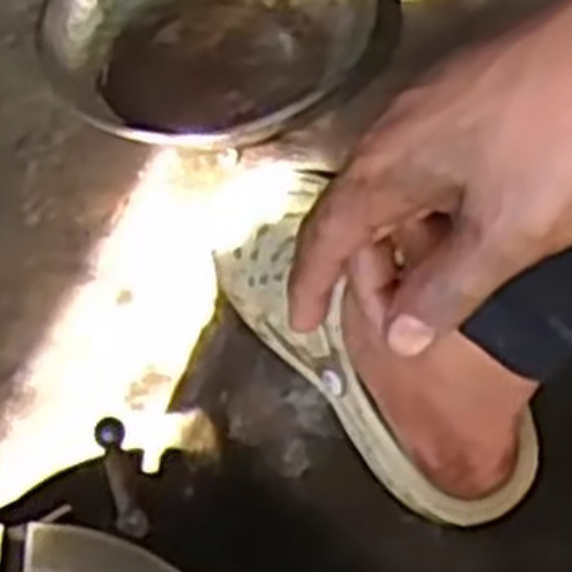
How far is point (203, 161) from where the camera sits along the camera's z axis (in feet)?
3.072

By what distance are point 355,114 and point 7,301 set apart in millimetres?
296

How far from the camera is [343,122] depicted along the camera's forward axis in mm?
963

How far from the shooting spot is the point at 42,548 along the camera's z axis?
61.3cm

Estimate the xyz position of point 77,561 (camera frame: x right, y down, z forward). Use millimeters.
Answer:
(-99, 131, 613)

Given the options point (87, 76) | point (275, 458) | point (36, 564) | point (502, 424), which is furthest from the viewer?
point (87, 76)

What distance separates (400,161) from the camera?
1.185ft

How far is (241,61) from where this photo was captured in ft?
3.402

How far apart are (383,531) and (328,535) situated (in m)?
0.033

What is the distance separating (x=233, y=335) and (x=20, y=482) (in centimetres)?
16.4

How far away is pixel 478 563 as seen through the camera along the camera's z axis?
2.413ft

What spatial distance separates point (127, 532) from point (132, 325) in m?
0.239

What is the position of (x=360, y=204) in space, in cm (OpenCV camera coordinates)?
(2.3, -2.4, 37.5)

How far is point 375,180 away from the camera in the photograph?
36.9 cm

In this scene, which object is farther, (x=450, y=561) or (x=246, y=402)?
(x=246, y=402)

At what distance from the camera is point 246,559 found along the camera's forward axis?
0.732 metres

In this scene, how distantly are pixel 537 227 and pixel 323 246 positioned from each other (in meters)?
0.074

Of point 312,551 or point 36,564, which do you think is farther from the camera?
point 312,551

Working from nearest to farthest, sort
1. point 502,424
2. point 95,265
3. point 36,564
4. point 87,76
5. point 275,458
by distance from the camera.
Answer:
point 36,564
point 502,424
point 275,458
point 95,265
point 87,76

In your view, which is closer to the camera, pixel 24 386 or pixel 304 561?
pixel 304 561

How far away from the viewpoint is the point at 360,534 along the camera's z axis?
2.454 feet

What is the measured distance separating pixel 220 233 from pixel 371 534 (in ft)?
0.787

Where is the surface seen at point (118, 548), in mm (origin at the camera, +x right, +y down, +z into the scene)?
(-81, 126, 617)
